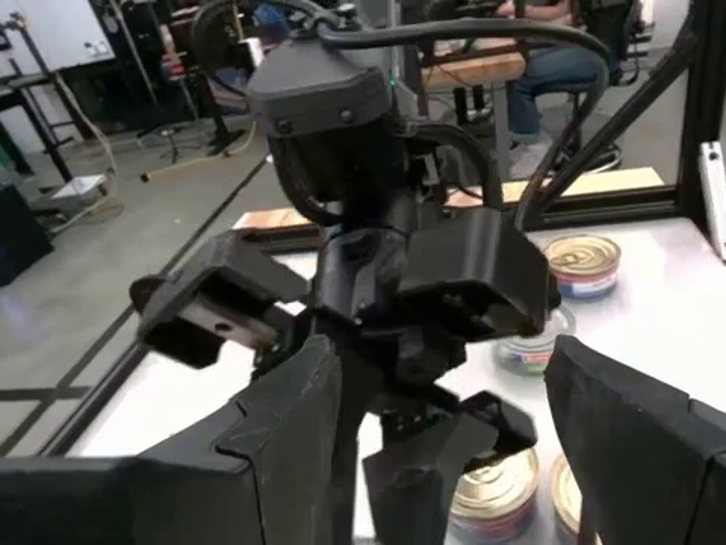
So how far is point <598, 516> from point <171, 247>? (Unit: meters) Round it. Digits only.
3.4

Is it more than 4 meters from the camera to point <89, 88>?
Yep

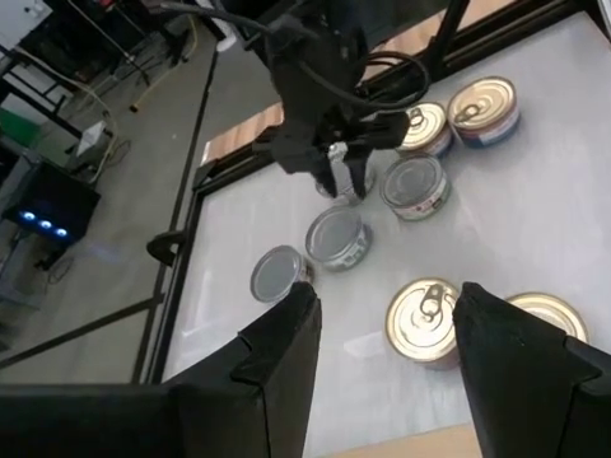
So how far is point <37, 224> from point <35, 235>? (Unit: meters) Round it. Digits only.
0.4

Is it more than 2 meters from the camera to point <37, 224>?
Yep

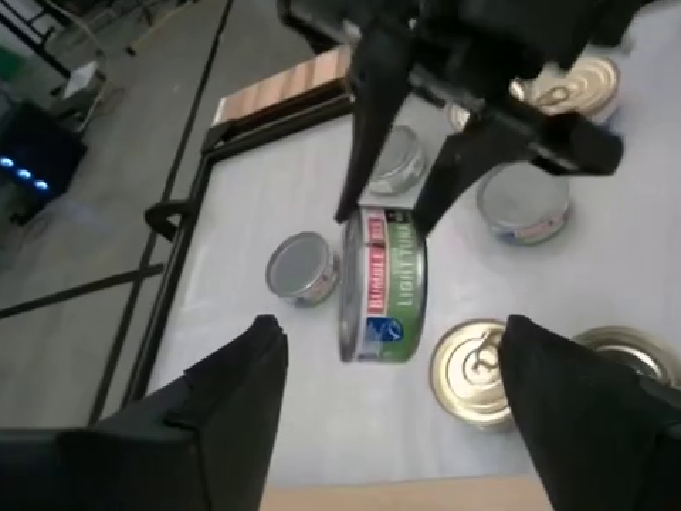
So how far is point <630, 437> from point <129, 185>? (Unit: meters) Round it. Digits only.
3.3

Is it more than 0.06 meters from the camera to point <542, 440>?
Yep

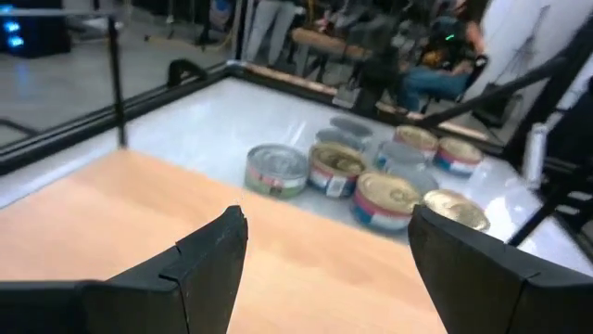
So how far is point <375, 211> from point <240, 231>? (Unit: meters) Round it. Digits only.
0.3

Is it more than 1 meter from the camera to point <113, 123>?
Nope

